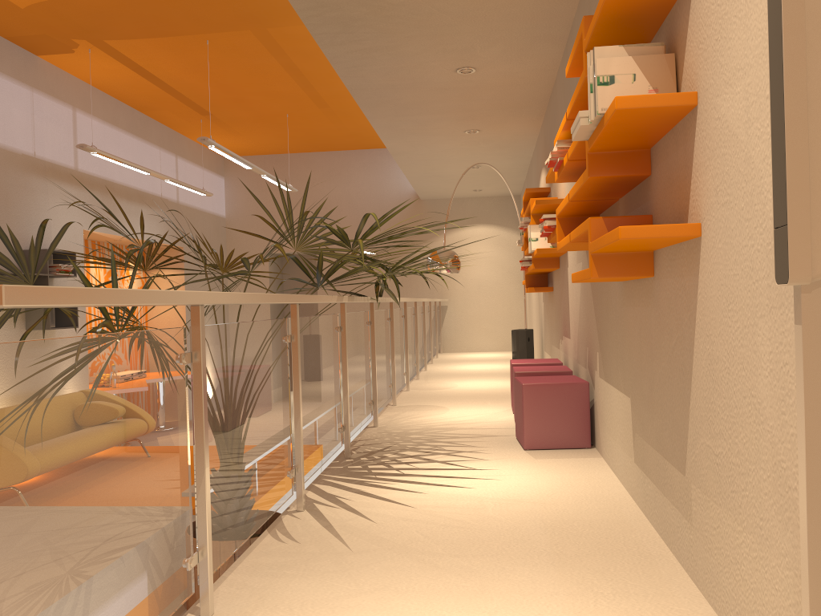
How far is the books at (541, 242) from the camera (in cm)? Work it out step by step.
Edge pixels: (528, 244), (552, 244)
Physical size ≈ 18.8 cm
Size in the image = 552 - 528 = 24 px
Focal length ≈ 710 px
Depth = focal length × physical size / size in the image = 710 × 18.8 / 24 = 556.2 cm
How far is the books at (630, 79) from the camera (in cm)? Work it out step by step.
Edge pixels: (588, 82), (675, 82)
Physical size ≈ 27.7 cm
Size in the image = 675 - 588 = 87 px
Depth = focal length × physical size / size in the image = 710 × 27.7 / 87 = 226.1 cm
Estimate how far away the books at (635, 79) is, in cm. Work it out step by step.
Edge pixels: (588, 83), (673, 83)
Physical size ≈ 26.1 cm
Size in the image = 673 - 588 = 85 px
Depth = focal length × physical size / size in the image = 710 × 26.1 / 85 = 218.0 cm
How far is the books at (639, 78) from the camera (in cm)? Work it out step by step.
Edge pixels: (594, 83), (676, 83)
Physical size ≈ 24.6 cm
Size in the image = 676 - 594 = 82 px
Depth = focal length × physical size / size in the image = 710 × 24.6 / 82 = 213.0 cm
